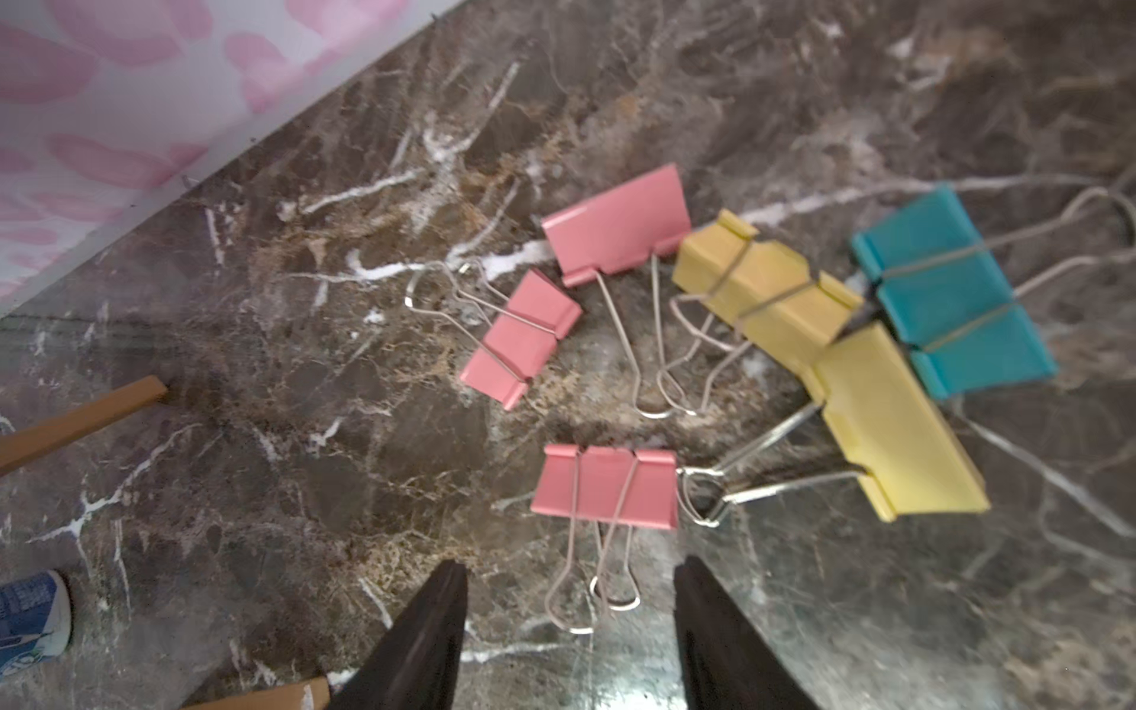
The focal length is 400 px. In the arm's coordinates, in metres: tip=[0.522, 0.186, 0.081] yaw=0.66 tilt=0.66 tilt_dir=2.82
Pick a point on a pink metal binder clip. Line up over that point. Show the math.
Pink metal binder clip: pixel (605, 486)
Going straight down, the gripper lands at: (615, 527)
Offset right in the picture ≈ -0.006 m
Offset up in the picture ≈ 0.011 m
Picture right, in the arm's axes = (cos(yaw), sin(yaw)) = (cos(0.66), sin(0.66)) = (0.790, 0.613)
Picture up, in the arm's axes = (-sin(yaw), cos(yaw)) = (-0.613, 0.790)
Move = offset right · picture right + offset up · picture up = -0.006 · (0.790, 0.613) + 0.011 · (-0.613, 0.790) = (-0.011, 0.005) m
New position = tip + move = (0.522, 0.186) + (-0.011, 0.005) = (0.511, 0.191) m
Distance to move = √((-0.011)² + 0.005²) = 0.012 m
Lined up before moving (within 0.02 m)? 0.012 < 0.02, so yes
